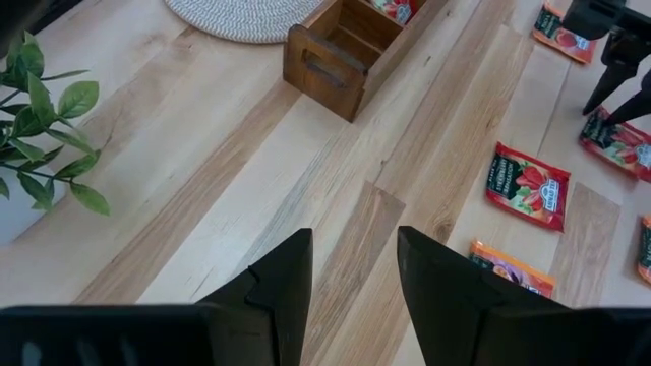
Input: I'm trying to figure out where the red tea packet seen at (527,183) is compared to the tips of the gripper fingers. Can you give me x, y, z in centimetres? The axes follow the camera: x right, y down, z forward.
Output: (17.3, -2.1, 19.0)
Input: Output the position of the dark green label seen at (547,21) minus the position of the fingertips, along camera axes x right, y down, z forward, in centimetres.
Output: (24.9, -21.2, 27.3)
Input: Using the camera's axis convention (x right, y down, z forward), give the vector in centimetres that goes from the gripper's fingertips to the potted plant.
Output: (-17.4, -5.5, 7.0)
